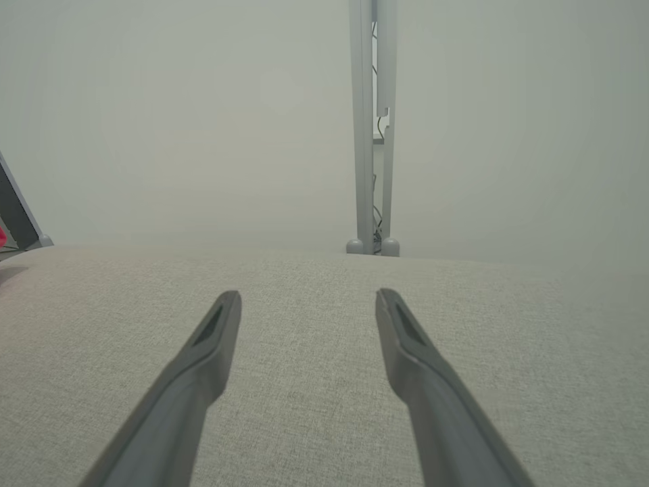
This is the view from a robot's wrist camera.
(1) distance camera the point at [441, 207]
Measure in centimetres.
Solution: Close to 68.9 centimetres.
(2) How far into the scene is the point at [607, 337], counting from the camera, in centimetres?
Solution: The depth is 28.5 centimetres.
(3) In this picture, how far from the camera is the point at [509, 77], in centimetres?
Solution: That's 55.9 centimetres.
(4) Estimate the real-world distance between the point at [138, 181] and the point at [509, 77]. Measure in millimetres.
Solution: Just about 804 millimetres.
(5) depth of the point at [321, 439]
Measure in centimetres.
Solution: Maybe 20.9 centimetres.
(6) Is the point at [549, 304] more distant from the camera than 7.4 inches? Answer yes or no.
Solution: yes
